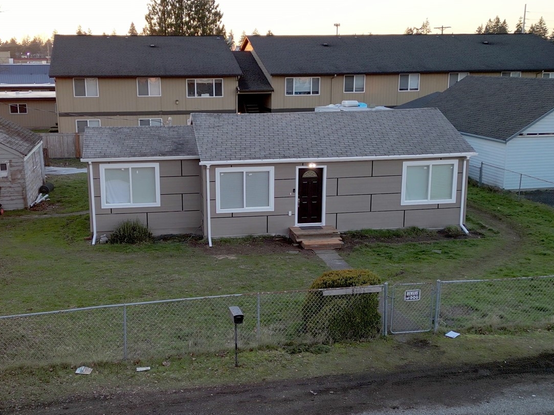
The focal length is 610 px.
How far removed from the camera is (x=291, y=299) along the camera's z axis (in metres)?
13.4

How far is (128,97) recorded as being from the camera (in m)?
36.6

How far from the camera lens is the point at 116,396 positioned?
9.45 m

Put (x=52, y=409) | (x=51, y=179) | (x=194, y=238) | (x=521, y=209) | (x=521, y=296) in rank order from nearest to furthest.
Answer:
(x=52, y=409) → (x=521, y=296) → (x=194, y=238) → (x=521, y=209) → (x=51, y=179)

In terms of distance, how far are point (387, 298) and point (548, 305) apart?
3.99 metres

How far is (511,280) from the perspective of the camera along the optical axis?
14750 mm

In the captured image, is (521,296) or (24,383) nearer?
(24,383)

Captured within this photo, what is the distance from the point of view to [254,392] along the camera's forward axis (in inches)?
382

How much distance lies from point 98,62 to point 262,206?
22.0 meters

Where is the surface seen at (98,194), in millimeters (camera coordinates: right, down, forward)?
(-5504, -403, 18758)

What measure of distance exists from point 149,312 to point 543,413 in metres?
7.43

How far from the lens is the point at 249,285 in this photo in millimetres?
14542

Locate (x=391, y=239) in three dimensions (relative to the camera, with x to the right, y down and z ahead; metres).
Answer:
(3.52, 0.99, 19.27)

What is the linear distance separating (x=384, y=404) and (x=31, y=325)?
684 centimetres

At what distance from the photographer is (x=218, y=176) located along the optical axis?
18490 millimetres

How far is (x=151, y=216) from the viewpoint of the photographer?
1917cm

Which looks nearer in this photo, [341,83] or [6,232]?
[6,232]

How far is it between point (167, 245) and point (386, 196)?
7.09m

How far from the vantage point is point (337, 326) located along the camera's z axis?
38.3 feet

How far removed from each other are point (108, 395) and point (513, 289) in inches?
375

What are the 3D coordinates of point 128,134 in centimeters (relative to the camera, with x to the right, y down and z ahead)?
(-477, -234, 1957)

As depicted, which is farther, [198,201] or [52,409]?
[198,201]

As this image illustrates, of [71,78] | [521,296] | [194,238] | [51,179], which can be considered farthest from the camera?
[71,78]
